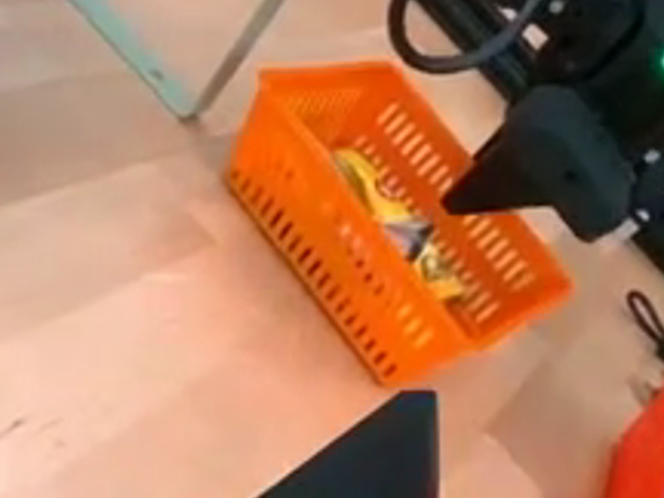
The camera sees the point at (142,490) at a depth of 14 inches.
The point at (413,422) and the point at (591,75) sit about 13 inches from each other.
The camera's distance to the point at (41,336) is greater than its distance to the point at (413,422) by 11 inches.
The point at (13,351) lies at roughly 15 inches from the camera.
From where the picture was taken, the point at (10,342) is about 15 inches away.
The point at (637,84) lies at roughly 15 inches from the camera.
